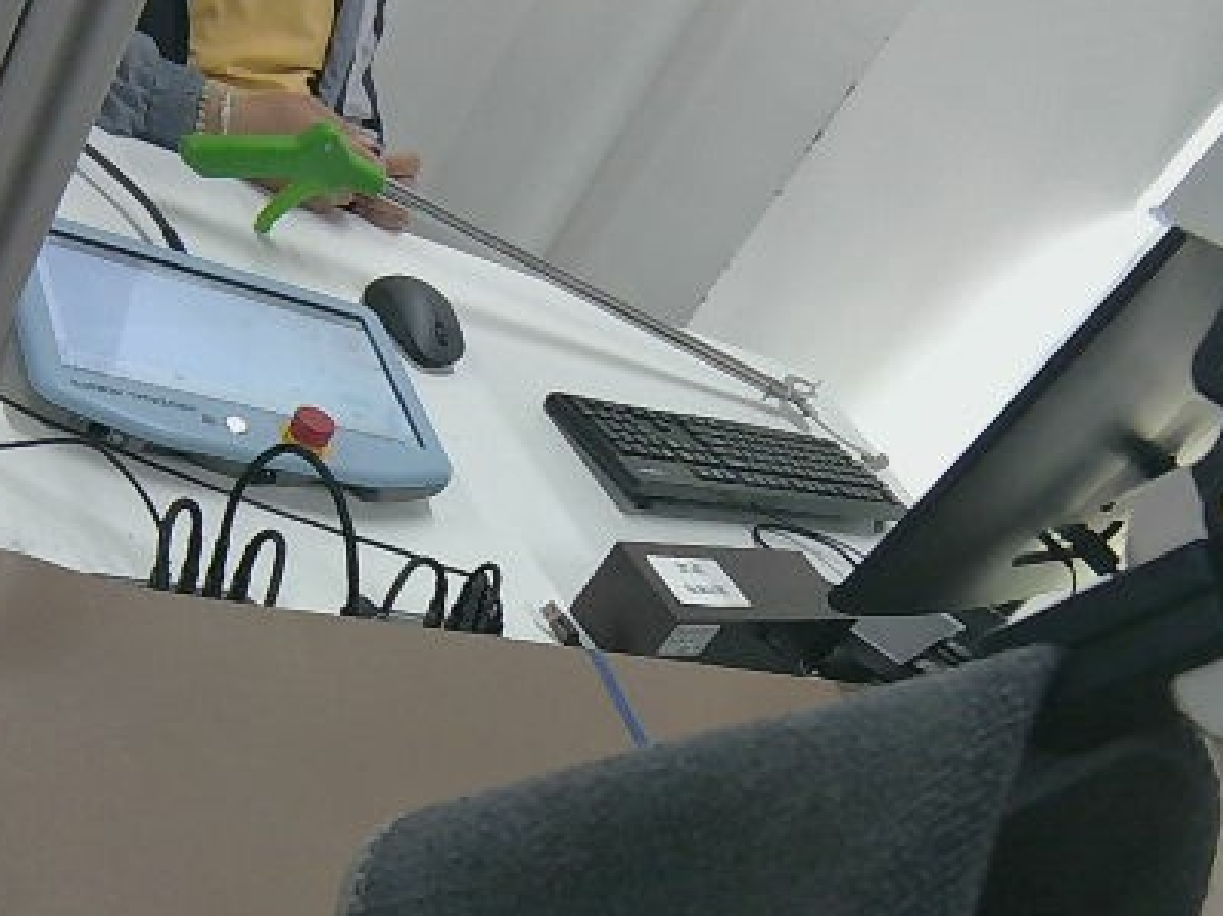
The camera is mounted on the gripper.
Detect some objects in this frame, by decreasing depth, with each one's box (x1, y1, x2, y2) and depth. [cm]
black keyboard: [546, 392, 904, 521]; 124.9 cm
black computer mouse: [362, 276, 466, 371]; 119.0 cm
green reacher grabber: [178, 123, 386, 236]; 117.3 cm
black cardboard box: [573, 542, 852, 674]; 102.2 cm

